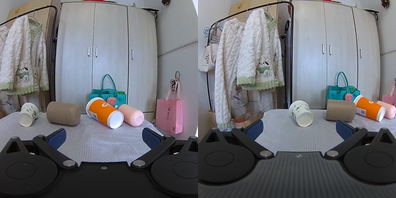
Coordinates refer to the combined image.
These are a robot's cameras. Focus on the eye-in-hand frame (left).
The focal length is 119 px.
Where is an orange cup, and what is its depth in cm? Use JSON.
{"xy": [104, 113], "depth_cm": 38.0}
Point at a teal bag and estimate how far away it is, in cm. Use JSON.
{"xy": [108, 95], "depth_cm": 91.6}
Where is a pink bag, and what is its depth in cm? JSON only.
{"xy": [169, 117], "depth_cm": 84.5}
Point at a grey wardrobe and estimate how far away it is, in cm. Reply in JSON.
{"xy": [107, 55], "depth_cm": 105.1}
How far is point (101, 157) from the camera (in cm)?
22.6
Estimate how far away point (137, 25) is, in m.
1.023
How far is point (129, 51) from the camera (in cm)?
107.4
